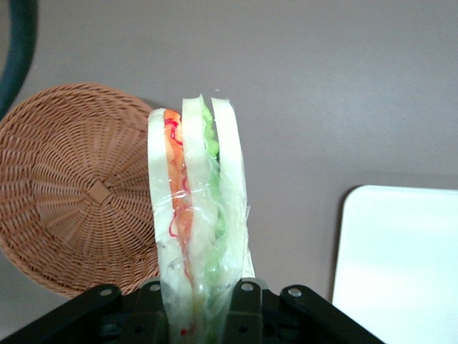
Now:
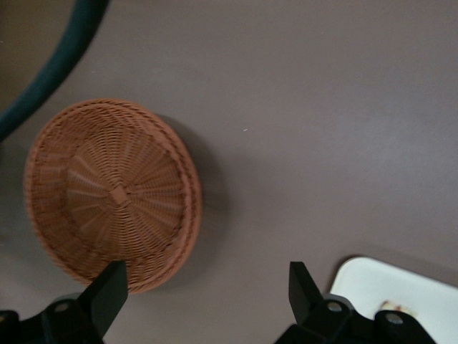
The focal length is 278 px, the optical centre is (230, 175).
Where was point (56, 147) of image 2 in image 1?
[12, 158]
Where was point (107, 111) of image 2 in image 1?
[64, 100]
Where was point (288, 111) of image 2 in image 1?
[255, 60]
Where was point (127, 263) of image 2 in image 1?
[125, 264]
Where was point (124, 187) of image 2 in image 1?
[102, 181]
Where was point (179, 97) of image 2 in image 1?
[139, 71]
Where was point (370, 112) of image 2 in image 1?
[335, 42]
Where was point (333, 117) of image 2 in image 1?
[301, 55]
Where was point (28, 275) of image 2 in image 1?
[12, 315]
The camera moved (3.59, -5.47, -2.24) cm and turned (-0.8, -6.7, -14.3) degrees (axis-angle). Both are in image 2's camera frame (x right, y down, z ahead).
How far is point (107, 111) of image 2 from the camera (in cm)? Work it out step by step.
In image 1: (64, 100)
Lens distortion: small
Without the rotation = (64, 100) rotated by (0.8, 6.7, 14.3) degrees = (127, 67)
Disparity in y = 67 - 111 = -44 px
Pixels from centre = 67 - 175 = -108 px
Depth = (focal length * move down - pixels from centre * move ahead) / disparity = (278 * (-5.47) - (-108) * (-2.24)) / (-44) = (-1520.66 - 241.92) / (-44) = -1762.58 / (-44) = 40.1 cm
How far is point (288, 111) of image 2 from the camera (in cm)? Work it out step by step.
In image 1: (255, 60)
Lens distortion: small
Without the rotation = (255, 60) rotated by (0.8, 6.7, 14.3) degrees = (317, 67)
Disparity in y = 67 - 111 = -44 px
Pixels from centre = 67 - 175 = -108 px
Depth = (focal length * move down - pixels from centre * move ahead) / disparity = (278 * (-5.47) - (-108) * (-2.24)) / (-44) = (-1520.66 - 241.92) / (-44) = -1762.58 / (-44) = 40.1 cm
